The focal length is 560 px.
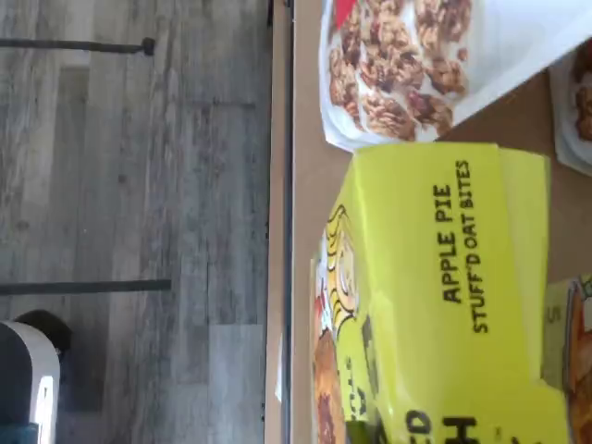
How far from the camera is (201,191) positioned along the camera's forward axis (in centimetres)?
105.1

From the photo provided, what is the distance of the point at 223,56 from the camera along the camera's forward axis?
1118 mm

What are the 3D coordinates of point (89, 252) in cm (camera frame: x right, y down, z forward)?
(-38.5, 3.7, 100.6)

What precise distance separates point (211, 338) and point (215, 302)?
6.2 cm

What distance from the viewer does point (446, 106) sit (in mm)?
219

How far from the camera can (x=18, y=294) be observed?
979 mm

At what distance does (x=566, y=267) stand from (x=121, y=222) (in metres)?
0.865

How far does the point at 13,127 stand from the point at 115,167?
20.5cm

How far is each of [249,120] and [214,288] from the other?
33.5 cm

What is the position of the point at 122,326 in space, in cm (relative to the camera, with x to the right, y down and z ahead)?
(-31.8, 16.4, 98.3)

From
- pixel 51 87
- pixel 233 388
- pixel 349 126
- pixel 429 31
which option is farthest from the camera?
pixel 51 87

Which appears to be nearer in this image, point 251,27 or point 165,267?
point 165,267

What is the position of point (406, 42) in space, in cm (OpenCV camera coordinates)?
(3.9, -7.3, 21.4)

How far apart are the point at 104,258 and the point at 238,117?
367mm

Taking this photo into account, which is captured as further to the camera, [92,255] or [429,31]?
[92,255]

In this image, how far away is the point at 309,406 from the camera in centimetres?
27.5

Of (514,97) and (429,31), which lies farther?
(514,97)

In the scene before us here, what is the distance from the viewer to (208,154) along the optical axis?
1.070 metres

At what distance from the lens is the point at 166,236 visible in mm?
1026

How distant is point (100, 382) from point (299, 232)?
790 mm

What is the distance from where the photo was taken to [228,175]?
106.4cm

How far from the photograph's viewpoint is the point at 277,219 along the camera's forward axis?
98.0cm

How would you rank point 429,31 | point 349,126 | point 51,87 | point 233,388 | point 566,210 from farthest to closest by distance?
1. point 51,87
2. point 233,388
3. point 566,210
4. point 349,126
5. point 429,31
